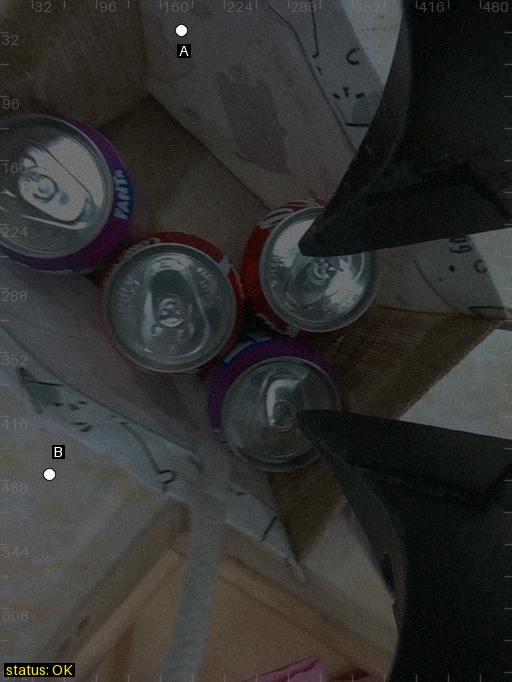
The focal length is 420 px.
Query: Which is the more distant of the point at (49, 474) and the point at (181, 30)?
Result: point at (49, 474)
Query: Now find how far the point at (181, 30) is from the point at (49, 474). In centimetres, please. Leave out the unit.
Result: 28.1
